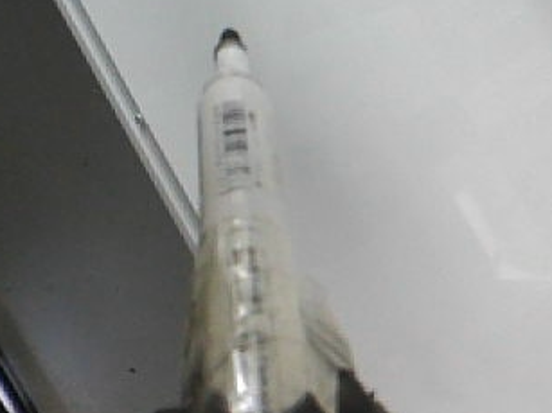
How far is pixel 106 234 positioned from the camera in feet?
3.664

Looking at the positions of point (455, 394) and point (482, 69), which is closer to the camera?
point (482, 69)

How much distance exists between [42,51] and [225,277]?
3.551 ft

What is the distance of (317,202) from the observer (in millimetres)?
394

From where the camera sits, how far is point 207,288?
0.123 metres

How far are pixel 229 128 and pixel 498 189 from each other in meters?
0.195

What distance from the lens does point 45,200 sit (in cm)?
111.2

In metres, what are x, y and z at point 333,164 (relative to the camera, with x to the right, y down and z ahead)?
(0.025, -0.018, 0.381)

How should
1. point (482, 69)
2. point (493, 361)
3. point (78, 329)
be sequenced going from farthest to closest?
point (78, 329) → point (493, 361) → point (482, 69)

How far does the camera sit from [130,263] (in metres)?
1.115

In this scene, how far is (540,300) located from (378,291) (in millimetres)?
76

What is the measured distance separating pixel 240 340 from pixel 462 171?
23.8 cm

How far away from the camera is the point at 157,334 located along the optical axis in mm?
1105

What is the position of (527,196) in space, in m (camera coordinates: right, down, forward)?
(0.091, -0.003, 0.323)

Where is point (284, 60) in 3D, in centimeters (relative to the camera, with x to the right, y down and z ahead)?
(0.4, -6.3, 38.1)

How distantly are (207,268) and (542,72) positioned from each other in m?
0.214

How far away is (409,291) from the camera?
0.372m

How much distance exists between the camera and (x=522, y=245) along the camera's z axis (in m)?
0.330

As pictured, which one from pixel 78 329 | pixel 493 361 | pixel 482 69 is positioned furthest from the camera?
pixel 78 329

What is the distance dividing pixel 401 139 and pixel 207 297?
0.791ft

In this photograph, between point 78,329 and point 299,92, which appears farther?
point 78,329

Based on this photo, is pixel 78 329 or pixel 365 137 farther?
pixel 78 329

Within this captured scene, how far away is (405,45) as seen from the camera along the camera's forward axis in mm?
339
